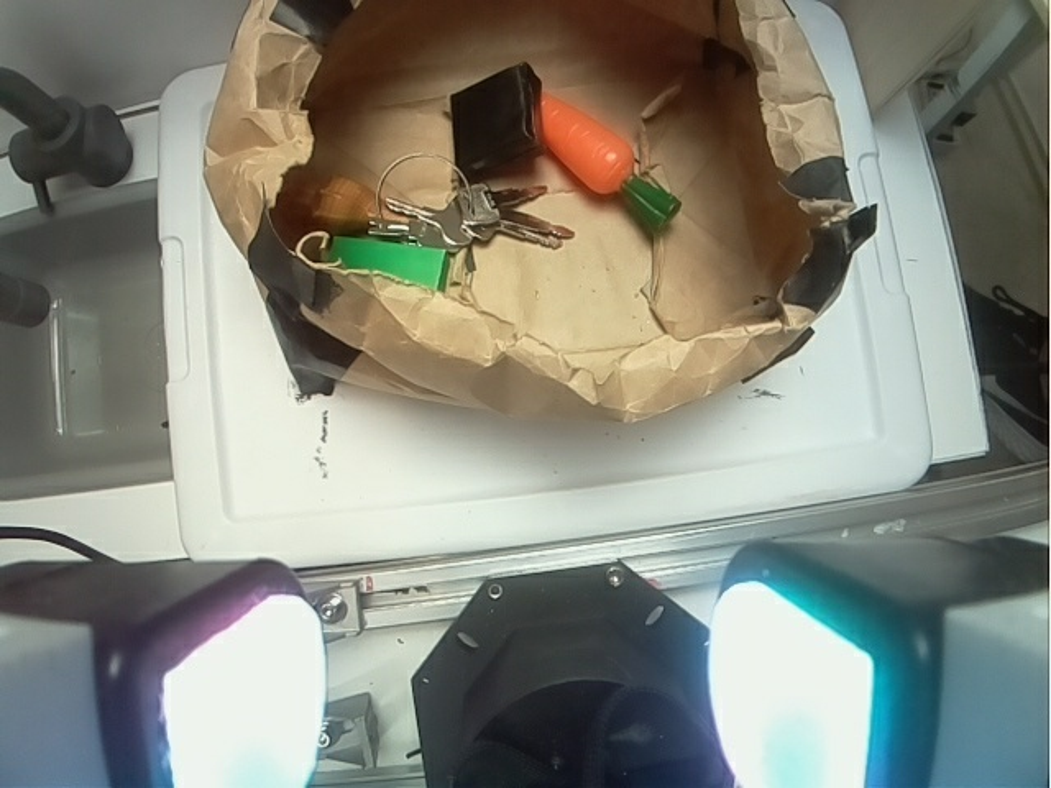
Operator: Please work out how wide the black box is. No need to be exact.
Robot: 0.05 m
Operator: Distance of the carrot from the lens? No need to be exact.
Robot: 0.28 m
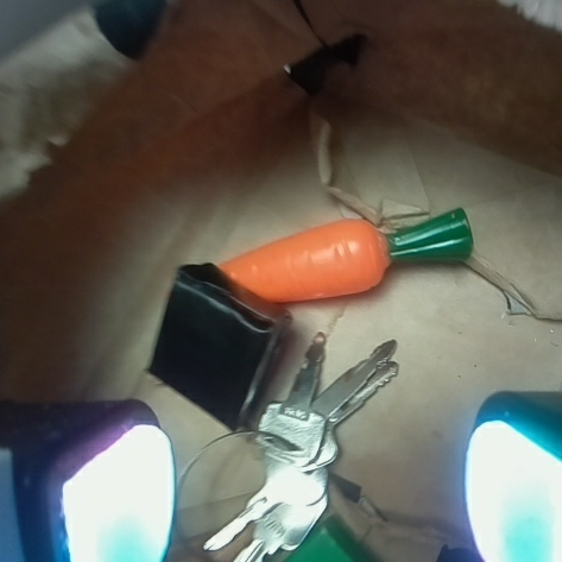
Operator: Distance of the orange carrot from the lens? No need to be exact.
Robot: 0.15 m
